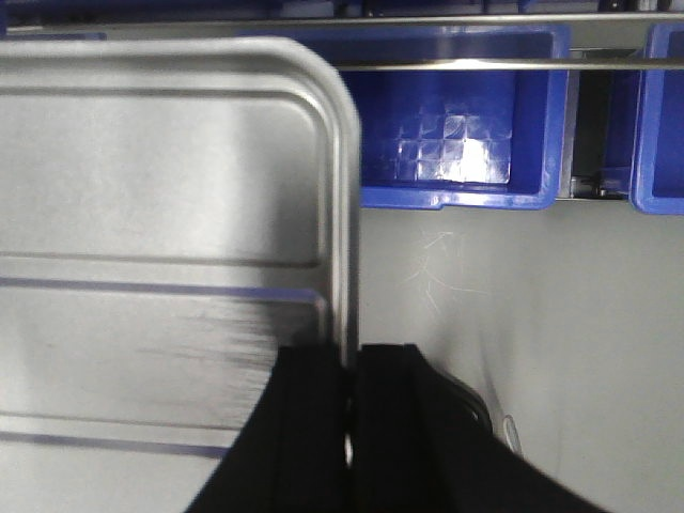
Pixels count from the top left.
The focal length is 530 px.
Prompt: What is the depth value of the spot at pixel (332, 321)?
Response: Its depth is about 0.125 m.

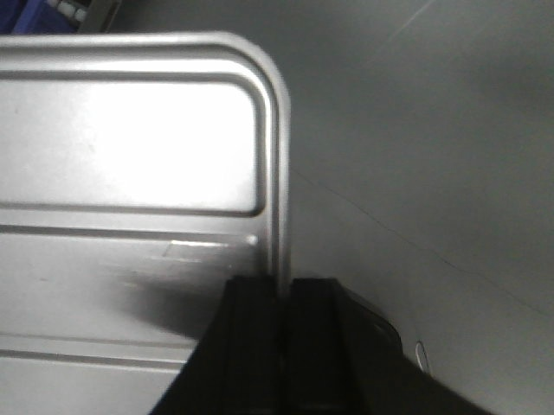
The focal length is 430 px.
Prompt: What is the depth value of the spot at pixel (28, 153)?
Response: Its depth is about 0.116 m.

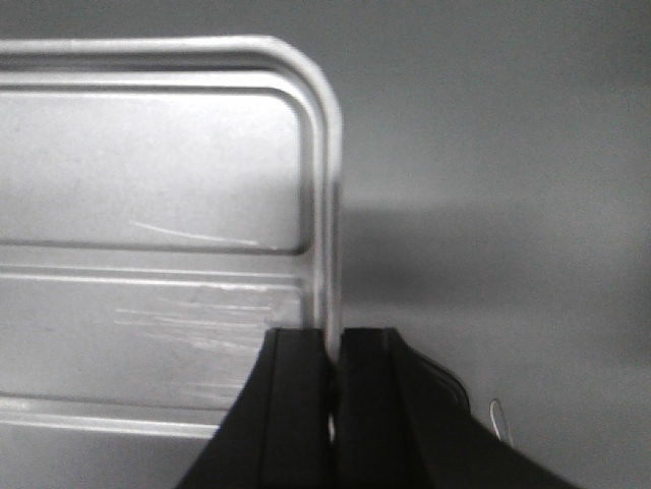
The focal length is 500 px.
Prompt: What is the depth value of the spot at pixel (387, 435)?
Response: Its depth is about 0.078 m.

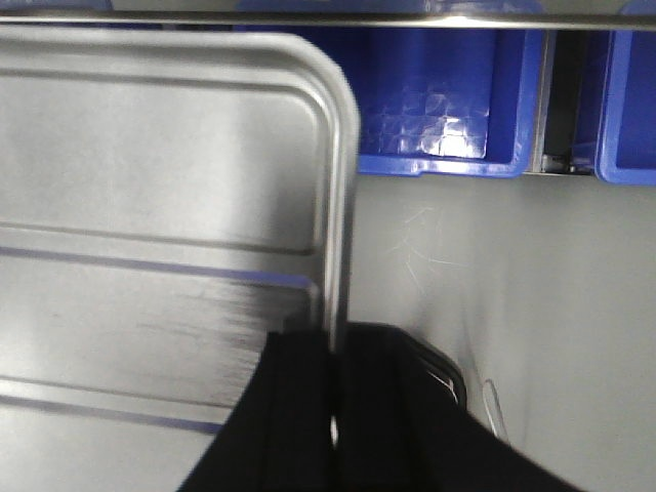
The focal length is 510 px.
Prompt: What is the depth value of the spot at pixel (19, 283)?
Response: Its depth is about 0.139 m.

